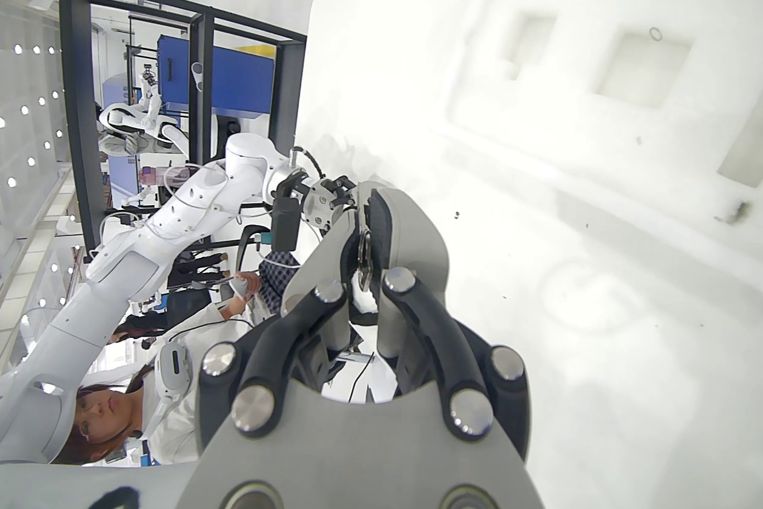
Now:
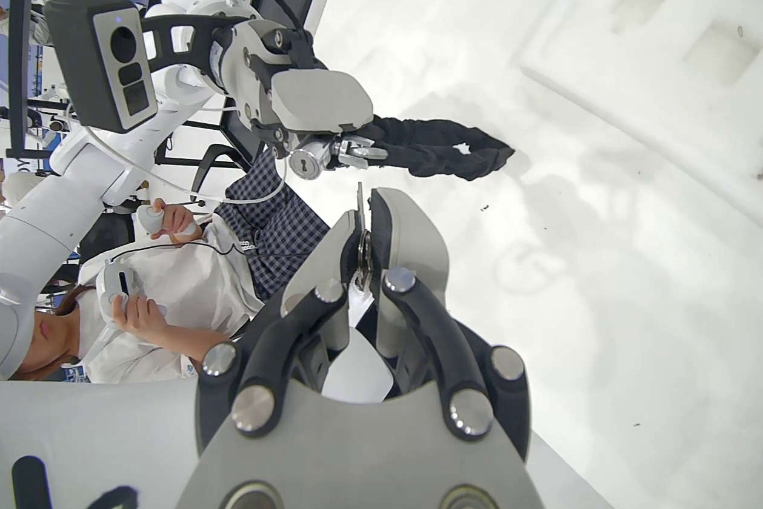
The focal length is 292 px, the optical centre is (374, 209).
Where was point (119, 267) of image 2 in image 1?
[173, 346]
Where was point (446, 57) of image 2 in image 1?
[387, 129]
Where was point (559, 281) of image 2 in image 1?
[529, 359]
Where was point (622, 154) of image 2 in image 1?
[560, 206]
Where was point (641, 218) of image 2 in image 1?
[600, 280]
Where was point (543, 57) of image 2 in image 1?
[450, 120]
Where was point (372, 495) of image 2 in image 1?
on the gripper
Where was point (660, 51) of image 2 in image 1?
[561, 88]
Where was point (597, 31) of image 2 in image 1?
[493, 82]
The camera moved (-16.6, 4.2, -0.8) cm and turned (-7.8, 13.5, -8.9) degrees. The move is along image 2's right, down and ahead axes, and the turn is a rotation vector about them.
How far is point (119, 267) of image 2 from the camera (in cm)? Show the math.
Same point in image 1: (173, 346)
Lens distortion: too large to triangulate
Estimated depth ≈ 68.4 cm
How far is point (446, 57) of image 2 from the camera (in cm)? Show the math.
Same point in image 1: (387, 129)
Lens distortion: small
With the camera's turn undone = (387, 129) rotated by (7.8, -13.5, 8.9) degrees = (333, 81)
Disparity in x = 333 - 446 = -113 px
Pixels from centre = 333 - 374 = -41 px
Depth = (focal length × move right - pixels from centre × move ahead) / disparity = (292 × (-16.6) - (-41) × (-0.8)) / (-113) = (-4847.2 - 32.8) / (-113) = -4880 / (-113) = 43.2 cm
